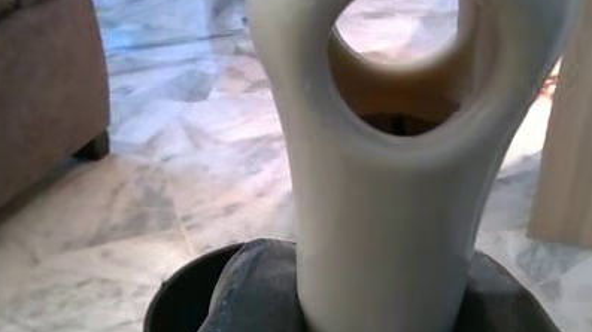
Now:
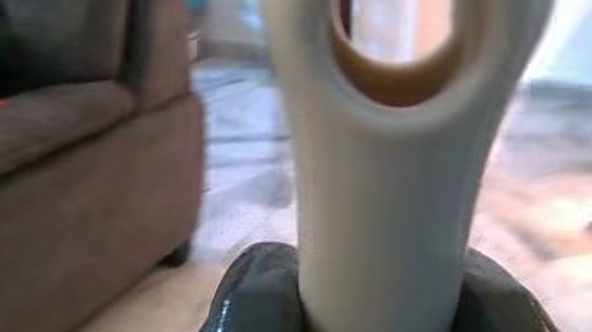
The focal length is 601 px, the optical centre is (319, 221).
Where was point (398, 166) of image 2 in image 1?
moved
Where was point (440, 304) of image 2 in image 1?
on the gripper
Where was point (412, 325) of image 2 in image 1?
on the gripper
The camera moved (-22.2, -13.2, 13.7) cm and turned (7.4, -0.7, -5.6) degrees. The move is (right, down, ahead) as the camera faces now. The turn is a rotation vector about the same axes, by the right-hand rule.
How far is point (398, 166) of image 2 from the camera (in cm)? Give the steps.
Match in image 1: it moved, so can't triangulate
Depth by eye ≈ 6.1 cm
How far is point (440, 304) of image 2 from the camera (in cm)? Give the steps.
Match in image 1: it moves with the camera, so can't triangulate
Depth by eye ≈ 7.0 cm
